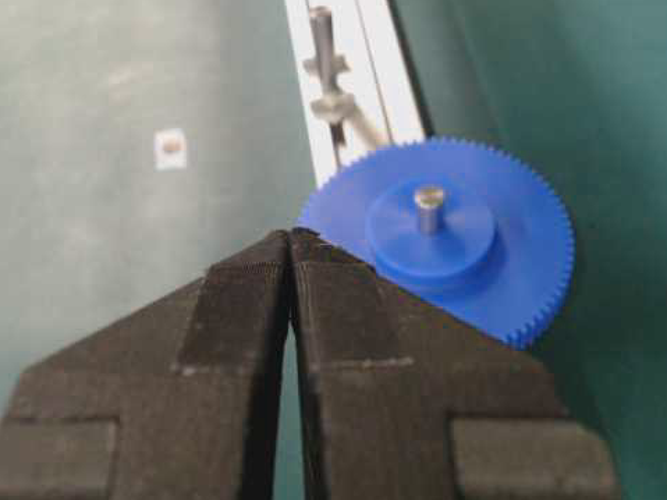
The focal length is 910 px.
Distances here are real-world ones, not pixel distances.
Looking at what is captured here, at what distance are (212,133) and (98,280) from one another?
108 mm

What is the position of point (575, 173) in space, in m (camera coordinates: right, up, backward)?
(0.123, 0.039, -0.462)

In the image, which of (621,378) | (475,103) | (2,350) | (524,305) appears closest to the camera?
(524,305)

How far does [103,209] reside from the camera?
485 millimetres

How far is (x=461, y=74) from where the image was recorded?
20.08 inches

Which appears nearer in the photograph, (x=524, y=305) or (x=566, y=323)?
(x=524, y=305)

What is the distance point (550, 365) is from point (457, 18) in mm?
231

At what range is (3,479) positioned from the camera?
74 mm

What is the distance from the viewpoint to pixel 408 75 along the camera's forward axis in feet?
1.69

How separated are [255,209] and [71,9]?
0.721 ft

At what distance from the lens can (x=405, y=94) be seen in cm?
47.4

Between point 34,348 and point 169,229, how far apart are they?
0.297 ft

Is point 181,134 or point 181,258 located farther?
point 181,134

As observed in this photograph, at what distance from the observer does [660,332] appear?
40.7 cm

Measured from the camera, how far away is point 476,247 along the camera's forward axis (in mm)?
369

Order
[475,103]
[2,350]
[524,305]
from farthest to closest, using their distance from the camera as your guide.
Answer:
[475,103]
[2,350]
[524,305]

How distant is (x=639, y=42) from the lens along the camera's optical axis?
50.9 centimetres

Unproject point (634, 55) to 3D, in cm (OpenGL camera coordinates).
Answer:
(16.6, 10.8, -50.4)

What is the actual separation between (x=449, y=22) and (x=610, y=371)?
0.24 metres

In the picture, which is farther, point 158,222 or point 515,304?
point 158,222

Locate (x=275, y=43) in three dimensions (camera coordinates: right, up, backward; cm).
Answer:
(-3.5, 12.4, -54.2)

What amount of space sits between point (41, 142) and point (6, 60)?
8.2cm

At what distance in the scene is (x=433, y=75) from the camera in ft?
1.68
